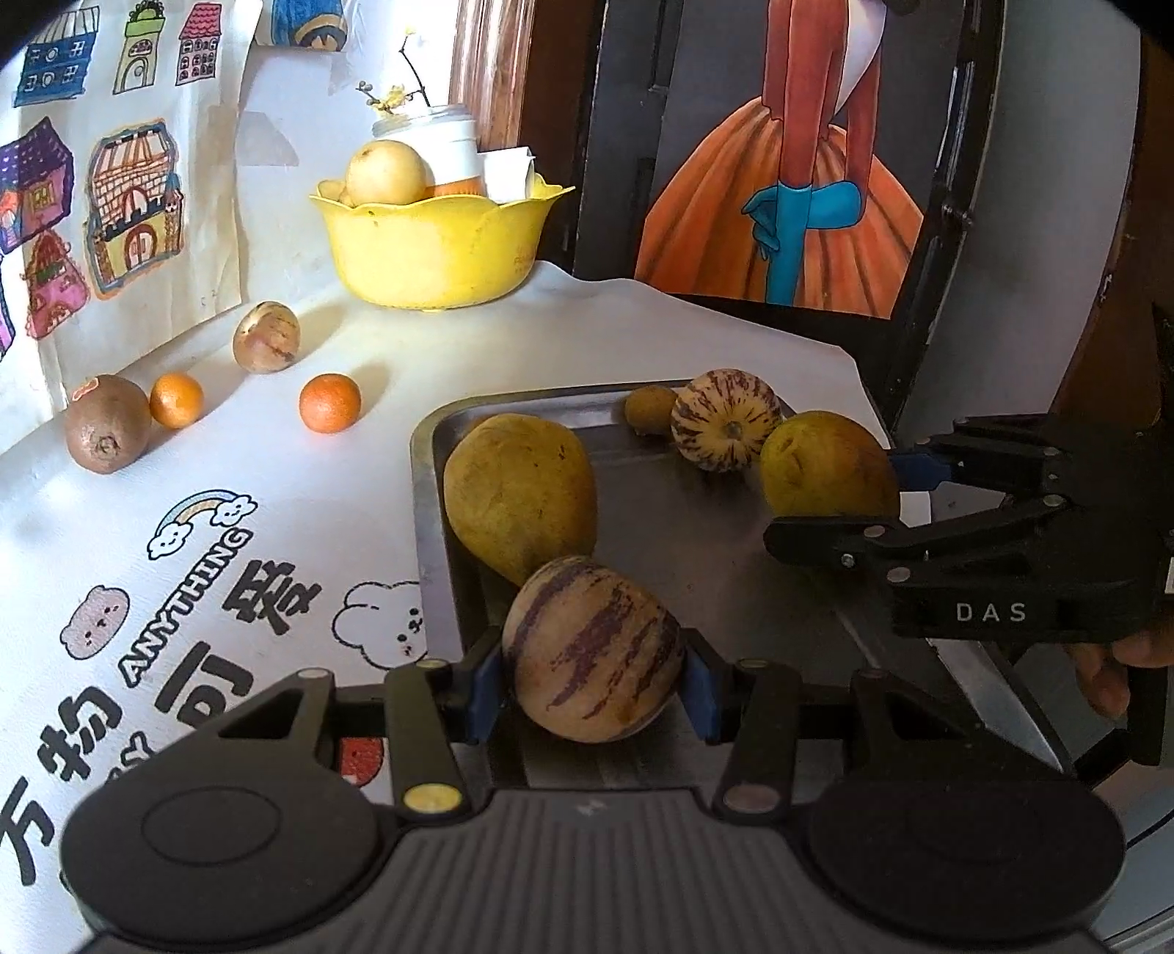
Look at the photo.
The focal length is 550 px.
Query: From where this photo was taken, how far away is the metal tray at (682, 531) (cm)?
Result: 23.0cm
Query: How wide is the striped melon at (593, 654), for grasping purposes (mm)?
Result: 46mm
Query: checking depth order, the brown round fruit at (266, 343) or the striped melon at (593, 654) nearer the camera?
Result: the striped melon
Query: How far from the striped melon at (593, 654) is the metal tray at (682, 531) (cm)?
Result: 11.5cm
